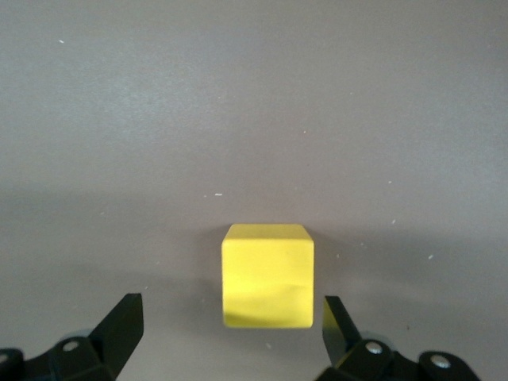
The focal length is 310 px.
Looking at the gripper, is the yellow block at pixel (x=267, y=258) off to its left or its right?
To reach the yellow block at pixel (x=267, y=258), the hand has to go right.

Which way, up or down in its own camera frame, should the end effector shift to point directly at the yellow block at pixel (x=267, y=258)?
In the camera picture, the jaws need to travel toward the yellow block at pixel (x=267, y=258) by going up.

